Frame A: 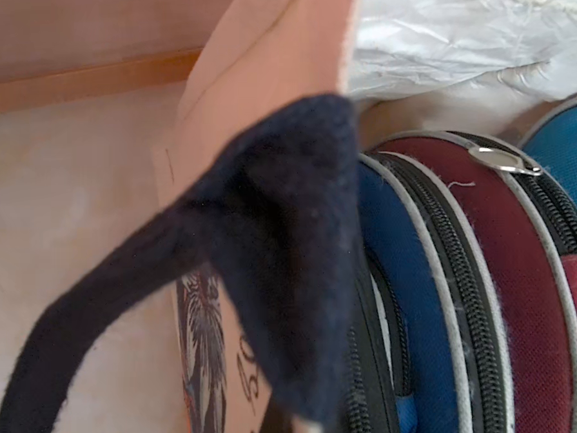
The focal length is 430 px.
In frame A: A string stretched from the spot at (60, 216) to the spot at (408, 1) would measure 10.9 in.
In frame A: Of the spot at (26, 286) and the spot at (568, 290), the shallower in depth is the spot at (568, 290).
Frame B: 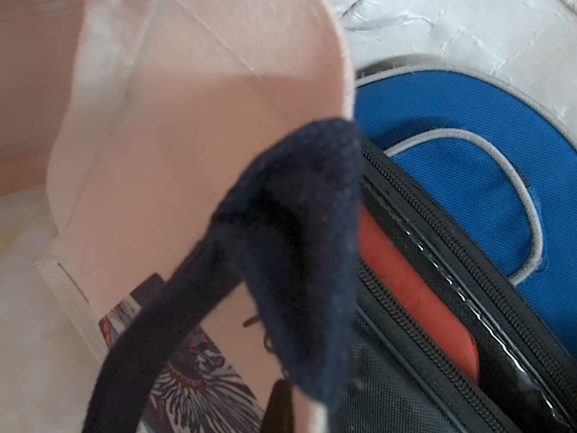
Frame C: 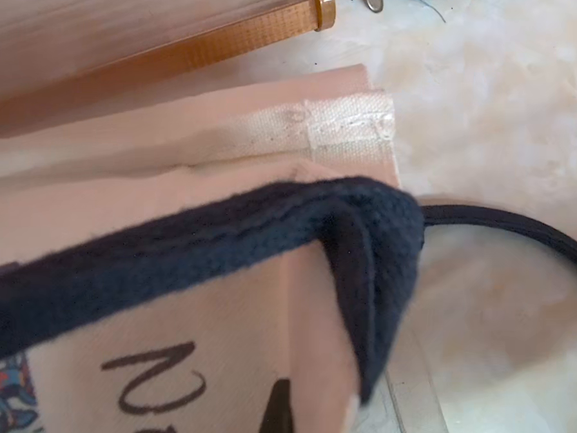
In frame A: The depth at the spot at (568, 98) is 6.8 in.
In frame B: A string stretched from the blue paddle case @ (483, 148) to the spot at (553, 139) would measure 1.3 in.
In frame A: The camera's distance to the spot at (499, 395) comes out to 4.7 in.
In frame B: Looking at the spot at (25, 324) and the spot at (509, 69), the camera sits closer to the spot at (509, 69).
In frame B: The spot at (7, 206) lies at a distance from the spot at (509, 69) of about 12.6 in.
